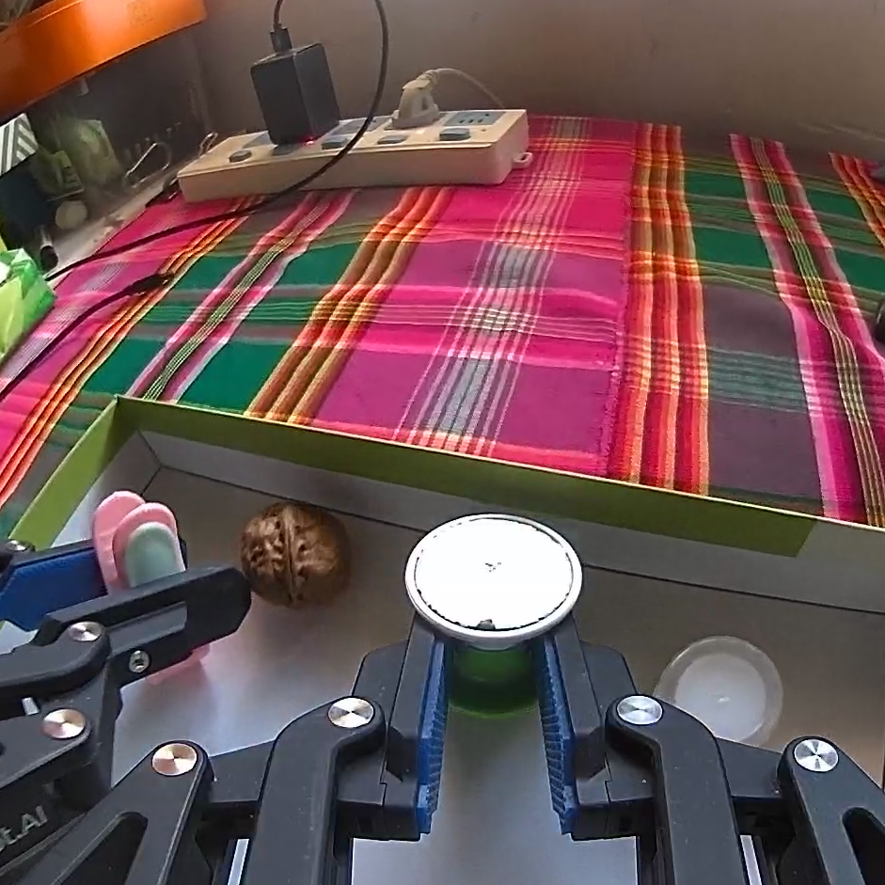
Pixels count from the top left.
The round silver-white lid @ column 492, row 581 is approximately 34 mm in width.
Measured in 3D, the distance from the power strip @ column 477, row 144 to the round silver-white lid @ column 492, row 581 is 268 mm.
